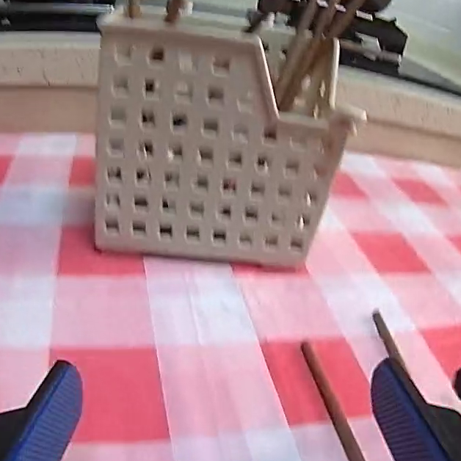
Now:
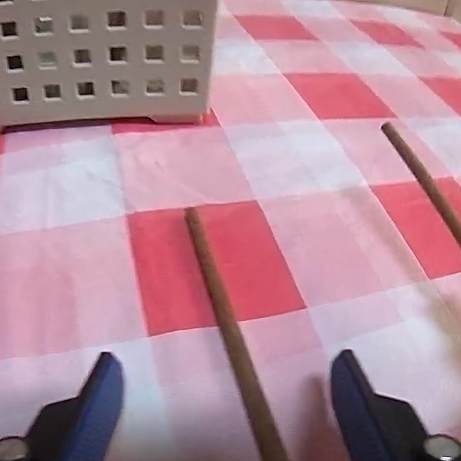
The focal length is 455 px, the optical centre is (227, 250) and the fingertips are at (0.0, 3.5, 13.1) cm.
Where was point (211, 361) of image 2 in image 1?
[331, 445]
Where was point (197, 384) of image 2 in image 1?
[323, 460]
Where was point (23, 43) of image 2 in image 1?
[180, 193]
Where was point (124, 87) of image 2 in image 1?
[248, 240]
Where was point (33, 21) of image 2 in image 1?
[193, 178]
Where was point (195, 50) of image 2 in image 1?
[307, 220]
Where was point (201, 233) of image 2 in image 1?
[314, 359]
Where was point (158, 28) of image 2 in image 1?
[285, 201]
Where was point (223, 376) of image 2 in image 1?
[340, 455]
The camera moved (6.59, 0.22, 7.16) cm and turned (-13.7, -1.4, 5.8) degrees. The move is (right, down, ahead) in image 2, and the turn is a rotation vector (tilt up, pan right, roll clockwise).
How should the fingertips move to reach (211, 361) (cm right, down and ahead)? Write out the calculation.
In image 1: (331, 445)
Lens distortion: too large to triangulate
Depth ~ 14.1 cm
Right of the camera = (x - centre x) * depth / focal length = (211 - 227) * 14.1 / 455 = -0.5 cm
Down from the camera = (y - centre y) * depth / focal length = (361 - 250) * 14.1 / 455 = 3.4 cm
From the fingertips = (right, down, depth) - fingertips = (-0.5, 3.4, 14.1) - (0.0, 3.5, 13.1) = (-0.5, -0.1, 1.0) cm
Is that point where the fingertips would close? maybe
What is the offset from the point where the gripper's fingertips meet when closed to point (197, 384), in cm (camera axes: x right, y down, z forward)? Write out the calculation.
In image 1: (323, 460)
Lens distortion: too large to triangulate
Depth ~ 13.5 cm
Right of the camera = (x - centre x) * depth / focal length = (197 - 227) * 13.5 / 455 = -0.9 cm
Down from the camera = (y - centre y) * depth / focal length = (384 - 250) * 13.5 / 455 = 4.0 cm
From the fingertips = (right, down, depth) - fingertips = (-0.9, 4.0, 13.5) - (0.0, 3.5, 13.1) = (-0.9, 0.5, 0.4) cm
Is that point where the fingertips would close? yes
